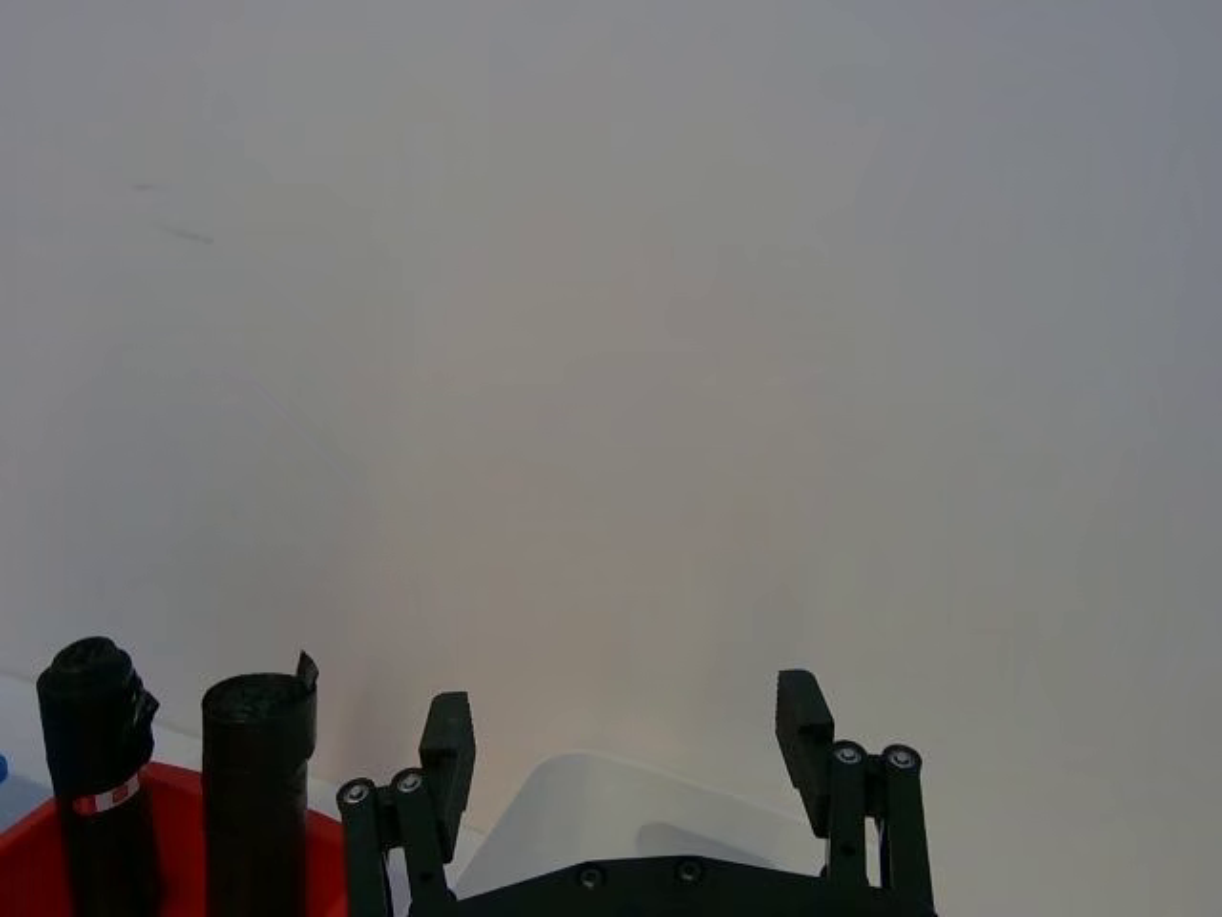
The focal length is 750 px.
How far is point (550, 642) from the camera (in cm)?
43.1
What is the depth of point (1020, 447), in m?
0.331
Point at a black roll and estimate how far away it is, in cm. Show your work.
Location: (256, 715)
Opposite edges: (203, 785), (306, 785)
Size in pixels = 306 - 203 = 103 px
Physical size ≈ 4.5 cm
Distance from the camera = focal length × physical size / size in pixels = 750 × 4.5 / 103 = 32.8 cm
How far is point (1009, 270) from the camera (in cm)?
31.3
